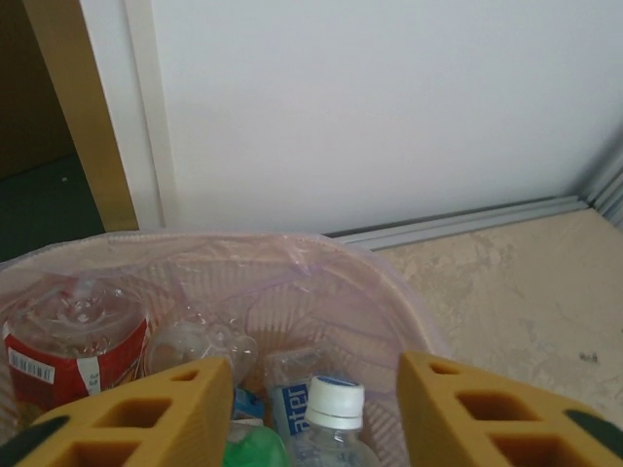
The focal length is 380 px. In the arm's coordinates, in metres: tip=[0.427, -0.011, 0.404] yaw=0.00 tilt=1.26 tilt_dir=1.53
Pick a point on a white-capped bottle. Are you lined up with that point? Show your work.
White-capped bottle: pixel (334, 413)
Spot straight below the gripper: below the image
Offset right in the image ≈ 0.027 m
Offset up in the image ≈ 0.032 m
Image right, in the arm's axes = (cos(yaw), sin(yaw)) = (cos(0.00), sin(0.00)) = (1.000, 0.000)
Image up, in the arm's axes = (-sin(yaw), cos(yaw)) = (0.000, 1.000)
Move = offset right × image right + offset up × image up = 0.027 × (1.000, 0.000) + 0.032 × (0.000, 1.000) = (0.027, 0.032) m
New position = tip + move = (0.427, -0.011) + (0.027, 0.032) = (0.454, 0.021) m
Distance to move = √(0.027² + 0.032²) = 0.042 m
Lined up (within 0.02 m)? 0.042 ≥ 0.02, so no
